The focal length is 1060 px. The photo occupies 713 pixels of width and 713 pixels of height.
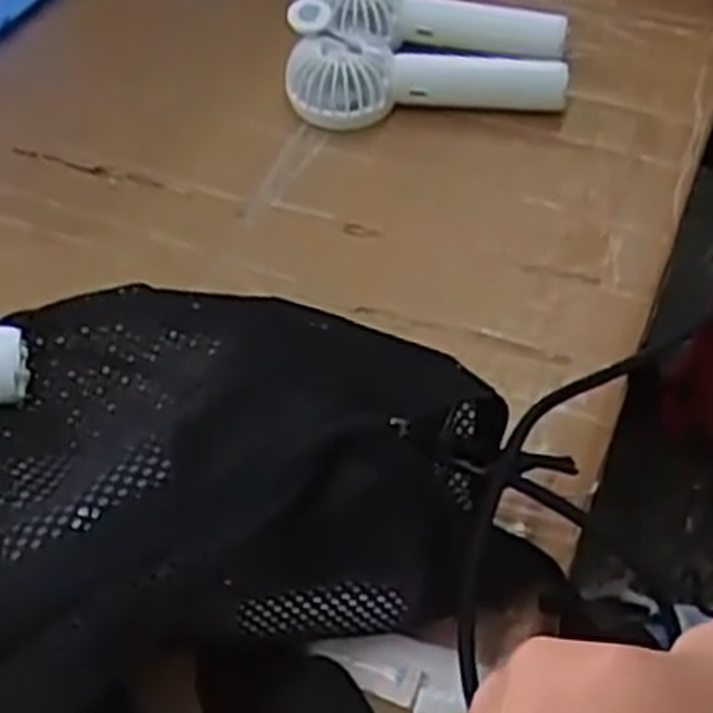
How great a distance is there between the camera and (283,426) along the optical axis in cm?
32.2

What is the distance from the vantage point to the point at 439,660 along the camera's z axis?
1.221ft

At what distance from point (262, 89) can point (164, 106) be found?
53 mm

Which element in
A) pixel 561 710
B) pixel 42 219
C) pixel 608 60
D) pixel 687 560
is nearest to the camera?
pixel 561 710

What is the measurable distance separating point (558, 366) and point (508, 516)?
7.9cm

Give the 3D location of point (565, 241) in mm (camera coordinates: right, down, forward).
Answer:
(99, -54, 504)

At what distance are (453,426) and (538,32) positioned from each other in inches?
12.65

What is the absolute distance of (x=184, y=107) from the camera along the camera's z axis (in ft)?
1.893

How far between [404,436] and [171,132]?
0.283m

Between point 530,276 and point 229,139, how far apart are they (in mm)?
174

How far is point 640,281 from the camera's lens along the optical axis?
489mm

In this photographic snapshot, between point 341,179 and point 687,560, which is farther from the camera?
point 687,560

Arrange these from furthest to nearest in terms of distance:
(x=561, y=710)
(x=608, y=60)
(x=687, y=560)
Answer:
(x=687, y=560), (x=608, y=60), (x=561, y=710)

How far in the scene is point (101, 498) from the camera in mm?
309

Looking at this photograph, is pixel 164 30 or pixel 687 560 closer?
pixel 164 30

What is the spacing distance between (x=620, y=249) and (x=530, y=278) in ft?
0.157

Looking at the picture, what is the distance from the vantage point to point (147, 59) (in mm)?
600

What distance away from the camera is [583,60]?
1.937 feet

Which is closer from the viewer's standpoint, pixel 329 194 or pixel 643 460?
pixel 329 194

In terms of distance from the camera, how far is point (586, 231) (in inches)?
20.04

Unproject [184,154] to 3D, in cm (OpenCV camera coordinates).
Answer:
(-8.5, -10.0, 54.2)

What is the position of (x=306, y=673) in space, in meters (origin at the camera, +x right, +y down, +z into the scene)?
(-0.017, 0.106, 0.352)

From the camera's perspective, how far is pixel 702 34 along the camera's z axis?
23.85 inches
